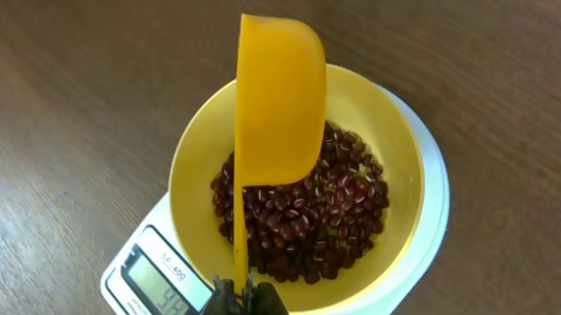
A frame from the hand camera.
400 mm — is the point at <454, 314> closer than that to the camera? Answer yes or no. yes
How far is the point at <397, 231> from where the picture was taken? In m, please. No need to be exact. The point at <397, 231> sits about 0.18 m away.
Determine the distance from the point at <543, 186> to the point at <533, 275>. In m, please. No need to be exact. Somewhere around 0.05 m.
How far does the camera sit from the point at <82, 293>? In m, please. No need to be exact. Somewhere near 0.28 m.
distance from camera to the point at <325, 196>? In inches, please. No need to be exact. I'd say 8 in.
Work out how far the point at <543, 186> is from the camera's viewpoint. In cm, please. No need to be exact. Its depth is about 24 cm.
